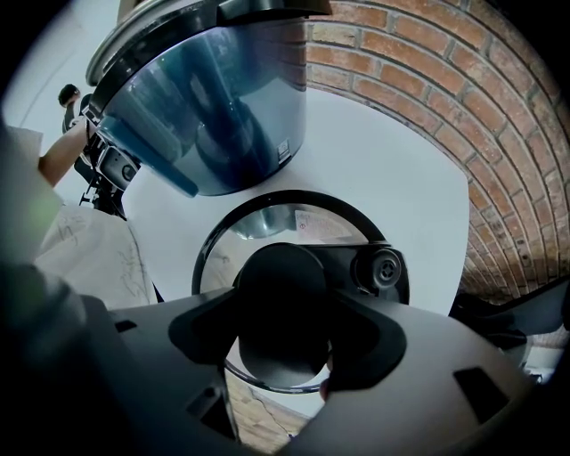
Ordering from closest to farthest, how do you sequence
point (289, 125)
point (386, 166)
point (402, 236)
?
point (289, 125) < point (402, 236) < point (386, 166)

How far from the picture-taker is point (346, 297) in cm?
8.1

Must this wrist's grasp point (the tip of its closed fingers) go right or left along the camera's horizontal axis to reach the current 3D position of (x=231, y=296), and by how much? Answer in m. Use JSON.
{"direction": "left", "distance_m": 0.032}

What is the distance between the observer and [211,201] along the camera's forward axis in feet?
0.663

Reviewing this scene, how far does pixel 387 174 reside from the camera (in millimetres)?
185

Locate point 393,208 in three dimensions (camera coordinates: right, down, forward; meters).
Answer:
(0.158, -0.022, 0.168)

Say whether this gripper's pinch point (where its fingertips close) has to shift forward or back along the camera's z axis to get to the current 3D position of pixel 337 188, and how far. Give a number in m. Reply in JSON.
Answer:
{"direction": "forward", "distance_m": 0.078}

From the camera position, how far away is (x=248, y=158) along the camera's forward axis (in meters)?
0.135

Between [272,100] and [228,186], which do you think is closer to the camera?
[272,100]

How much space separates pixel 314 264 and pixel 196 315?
0.081 metres

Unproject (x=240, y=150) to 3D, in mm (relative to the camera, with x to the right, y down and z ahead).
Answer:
(-44, -73, 122)

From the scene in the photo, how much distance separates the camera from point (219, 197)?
0.201m

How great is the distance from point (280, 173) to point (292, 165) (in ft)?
0.077

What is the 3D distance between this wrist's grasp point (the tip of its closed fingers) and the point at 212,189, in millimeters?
143

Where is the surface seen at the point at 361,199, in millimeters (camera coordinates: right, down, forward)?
(108, -34, 176)

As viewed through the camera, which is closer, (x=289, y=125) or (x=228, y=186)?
(x=289, y=125)

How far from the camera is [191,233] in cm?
19.2

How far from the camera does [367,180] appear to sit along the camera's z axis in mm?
185

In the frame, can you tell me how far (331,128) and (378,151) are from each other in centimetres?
9.8

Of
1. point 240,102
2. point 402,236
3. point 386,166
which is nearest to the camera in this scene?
point 240,102

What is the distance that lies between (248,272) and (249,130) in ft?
0.401

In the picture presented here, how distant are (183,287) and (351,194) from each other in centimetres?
28.9

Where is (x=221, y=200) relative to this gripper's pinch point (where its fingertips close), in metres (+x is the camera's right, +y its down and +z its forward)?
(-0.094, -0.089, 0.093)

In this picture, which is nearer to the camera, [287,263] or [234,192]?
[287,263]

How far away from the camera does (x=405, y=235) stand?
0.155 metres

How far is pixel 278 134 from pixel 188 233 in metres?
0.198

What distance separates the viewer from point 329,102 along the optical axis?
10.06 inches
